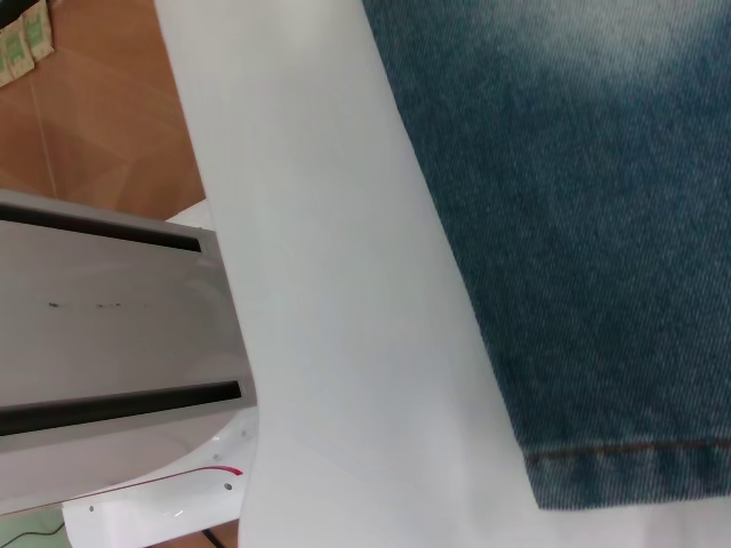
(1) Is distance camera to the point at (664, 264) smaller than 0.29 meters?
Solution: yes
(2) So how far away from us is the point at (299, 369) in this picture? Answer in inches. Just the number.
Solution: 10.4
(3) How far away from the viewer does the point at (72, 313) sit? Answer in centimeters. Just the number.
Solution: 51.8
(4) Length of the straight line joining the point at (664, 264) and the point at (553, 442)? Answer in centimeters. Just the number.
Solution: 6.5
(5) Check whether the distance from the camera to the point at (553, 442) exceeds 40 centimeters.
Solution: no
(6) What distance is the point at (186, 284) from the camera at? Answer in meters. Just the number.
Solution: 0.655
